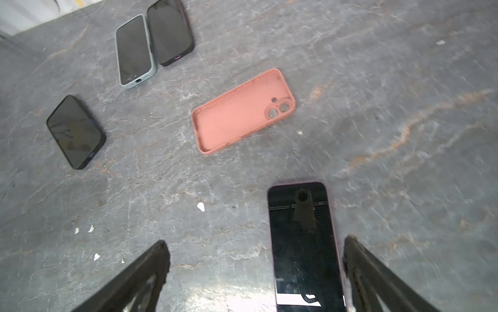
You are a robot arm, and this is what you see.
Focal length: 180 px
Input: If an editor dragged the two together until they overlapped, respecting occlusion by depth, which of the black-cased phone at pixel column 75, row 132 or the bare purple-edged phone at pixel column 303, row 243 would get covered?
Output: the black-cased phone
Input: In OpenGL-style texture coordinates with v = 0 at the bottom of the image, which has the smaller v, the black-cased phone at pixel column 75, row 132 or the bare purple-edged phone at pixel column 303, row 243?
Output: the bare purple-edged phone
Input: Would pushing the bare purple-edged phone at pixel column 303, row 243 to the left, as seen from the camera, move it toward the black-cased phone at pixel column 75, row 132?
Output: yes
Input: Suppose the black-cased phone at pixel column 75, row 132 gets carried past the bare purple-edged phone at pixel column 303, row 243 to its far side. Would it go left or right across the image?
Output: right
